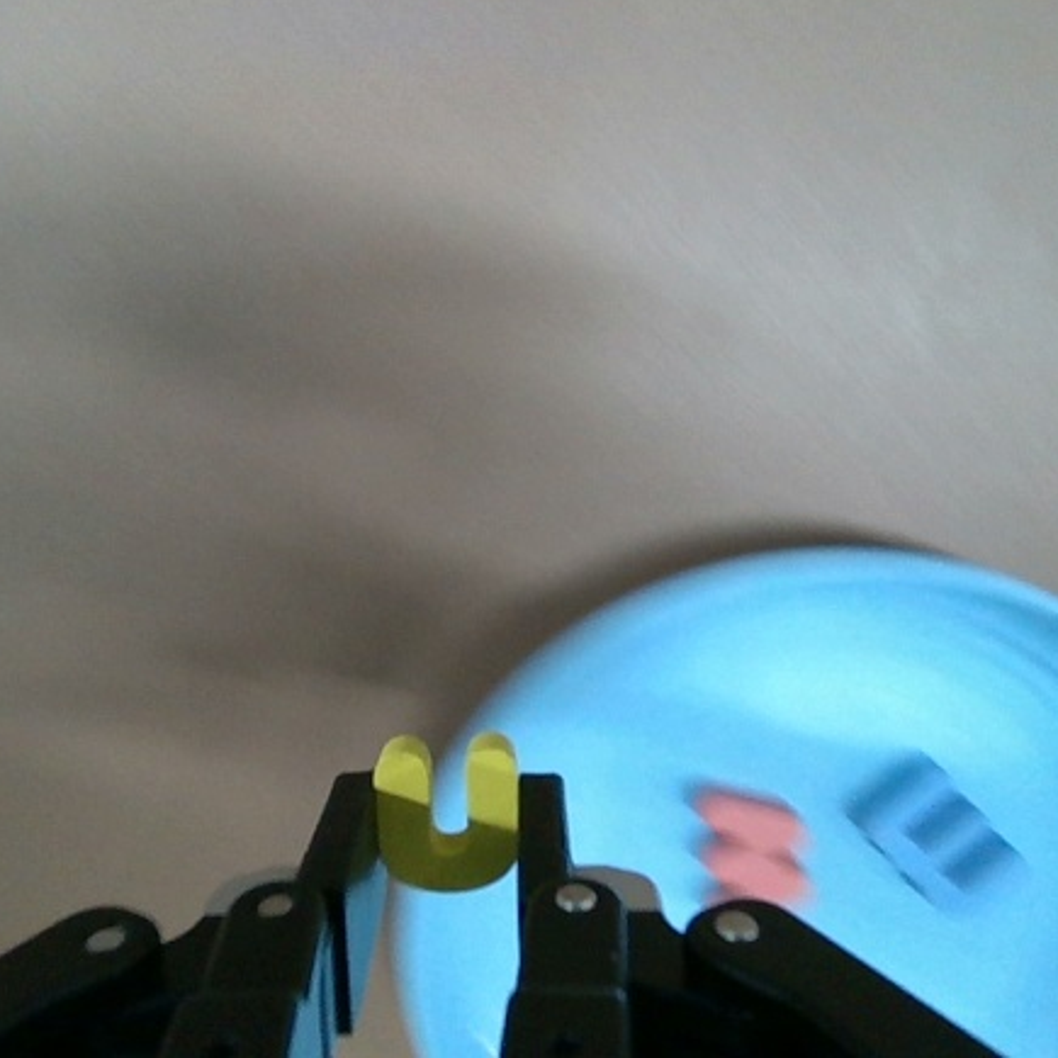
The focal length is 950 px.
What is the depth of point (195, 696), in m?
0.236
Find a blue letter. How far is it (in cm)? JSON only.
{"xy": [937, 830], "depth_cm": 22.3}
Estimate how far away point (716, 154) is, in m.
0.204
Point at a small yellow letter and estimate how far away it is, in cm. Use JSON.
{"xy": [448, 862], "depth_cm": 14.2}
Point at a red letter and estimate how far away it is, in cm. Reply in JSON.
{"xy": [752, 847], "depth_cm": 22.6}
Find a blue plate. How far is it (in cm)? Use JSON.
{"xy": [898, 696], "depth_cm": 22.1}
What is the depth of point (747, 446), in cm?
21.6
